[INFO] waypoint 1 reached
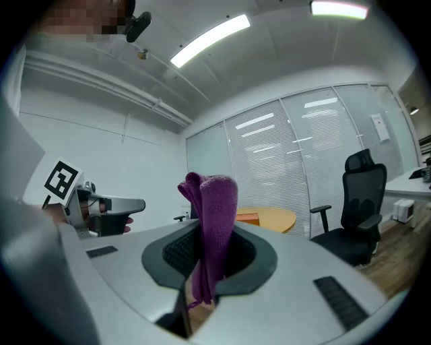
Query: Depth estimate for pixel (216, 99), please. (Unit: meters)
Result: 2.20
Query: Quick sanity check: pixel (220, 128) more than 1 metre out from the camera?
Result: yes
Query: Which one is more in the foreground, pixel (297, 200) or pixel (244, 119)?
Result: pixel (297, 200)
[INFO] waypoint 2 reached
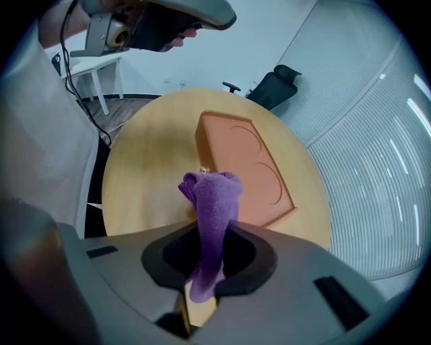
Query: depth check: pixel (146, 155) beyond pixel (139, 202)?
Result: yes
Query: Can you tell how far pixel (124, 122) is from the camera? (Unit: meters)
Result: 1.11
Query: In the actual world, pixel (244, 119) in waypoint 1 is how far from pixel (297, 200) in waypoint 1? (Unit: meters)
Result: 1.65
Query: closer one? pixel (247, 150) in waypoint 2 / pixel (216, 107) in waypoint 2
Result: pixel (247, 150) in waypoint 2
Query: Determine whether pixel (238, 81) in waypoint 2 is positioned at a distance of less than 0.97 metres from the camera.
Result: no
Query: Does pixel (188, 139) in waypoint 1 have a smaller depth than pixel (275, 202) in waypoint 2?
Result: no
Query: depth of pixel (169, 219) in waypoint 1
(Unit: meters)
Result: 1.98
